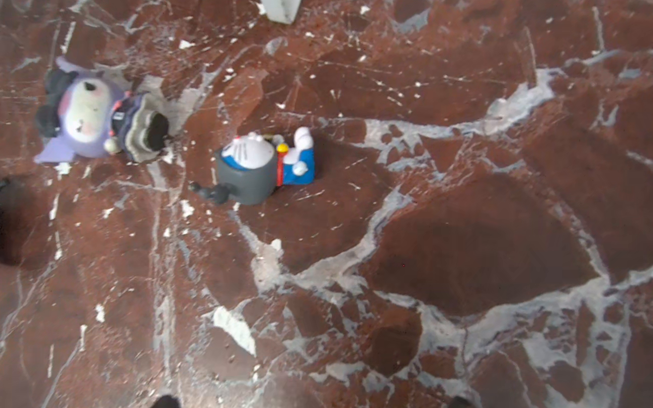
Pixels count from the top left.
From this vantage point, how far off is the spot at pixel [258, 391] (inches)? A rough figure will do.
6 in from the camera.
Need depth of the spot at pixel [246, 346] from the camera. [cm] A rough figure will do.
The camera is 16 cm from the spot at pixel [246, 346].
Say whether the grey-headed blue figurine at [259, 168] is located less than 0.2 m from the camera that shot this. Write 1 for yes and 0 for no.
1
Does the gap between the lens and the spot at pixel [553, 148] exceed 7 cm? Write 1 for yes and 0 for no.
1
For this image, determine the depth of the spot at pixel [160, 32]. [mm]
It's roughly 193 mm from the lens.
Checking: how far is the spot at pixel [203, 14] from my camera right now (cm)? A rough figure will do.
The camera is 19 cm from the spot at pixel [203, 14].
